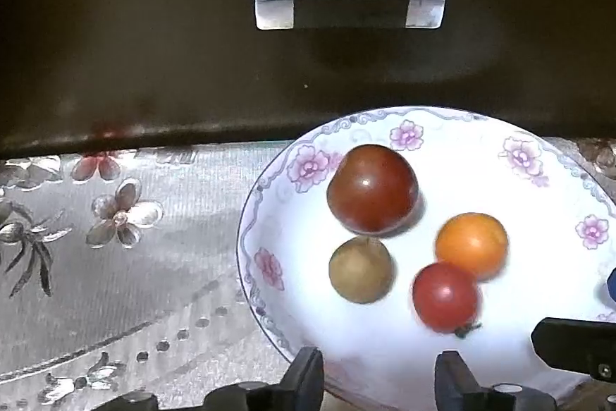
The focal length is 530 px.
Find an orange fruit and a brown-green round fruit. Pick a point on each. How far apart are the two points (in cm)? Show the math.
Orange fruit: pixel (471, 244), depth ≈ 22.7 cm
Brown-green round fruit: pixel (362, 269), depth ≈ 21.5 cm
Difference in the image plane ≈ 4.8 cm
Depth difference = 22.7 - 21.5 = 1.2 cm
Distance = √(difference in the image plane² + depth difference²) = √(4.8² + 1.2²) = 4.9 cm
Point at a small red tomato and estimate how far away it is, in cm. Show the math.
Location: (445, 297)
Edge pixels: (436, 262), (455, 331)
Size in the image = √((455 - 436)² + (331 - 262)²) = 72 px
Real size ≈ 3.0 cm
Depth = focal length · real size / size in the image = 530 · 3.0 / 72 = 22.1 cm
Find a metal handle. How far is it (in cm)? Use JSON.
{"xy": [349, 3], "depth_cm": 22.4}
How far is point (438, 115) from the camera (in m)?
0.28
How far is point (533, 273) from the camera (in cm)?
24.7
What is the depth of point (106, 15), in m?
0.22
